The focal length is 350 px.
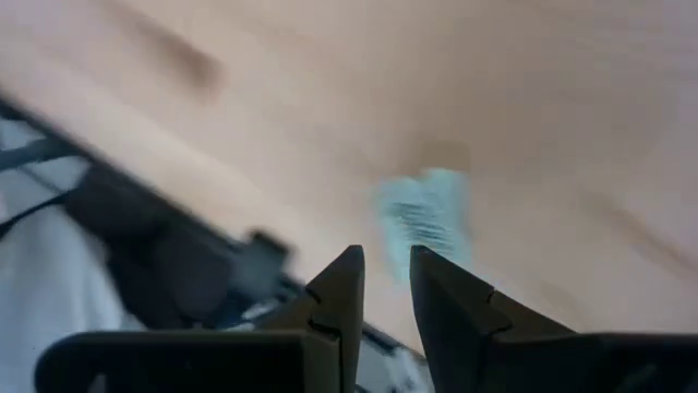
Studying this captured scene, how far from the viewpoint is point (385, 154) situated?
13.9cm

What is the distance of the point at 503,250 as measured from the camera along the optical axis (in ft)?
0.47

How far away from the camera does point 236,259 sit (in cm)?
21.6

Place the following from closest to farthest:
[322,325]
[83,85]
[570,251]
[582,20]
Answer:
[322,325] → [582,20] → [570,251] → [83,85]

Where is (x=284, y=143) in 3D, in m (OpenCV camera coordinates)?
(-0.029, -0.024, 0.154)

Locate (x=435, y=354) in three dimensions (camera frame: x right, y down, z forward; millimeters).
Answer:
(20, 36, 82)

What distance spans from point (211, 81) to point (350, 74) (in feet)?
0.21

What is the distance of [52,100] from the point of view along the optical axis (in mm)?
197

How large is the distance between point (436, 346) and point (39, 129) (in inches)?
10.37

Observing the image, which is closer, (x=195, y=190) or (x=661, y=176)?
(x=661, y=176)

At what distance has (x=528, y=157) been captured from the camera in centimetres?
11.9

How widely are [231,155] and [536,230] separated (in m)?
0.14

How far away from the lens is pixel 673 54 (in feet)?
0.30

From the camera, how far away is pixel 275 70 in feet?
0.44

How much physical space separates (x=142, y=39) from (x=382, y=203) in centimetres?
12.5

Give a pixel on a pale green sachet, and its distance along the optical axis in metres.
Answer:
[424, 213], 0.147 metres

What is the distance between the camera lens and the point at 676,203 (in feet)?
0.36

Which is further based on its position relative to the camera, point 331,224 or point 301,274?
point 301,274
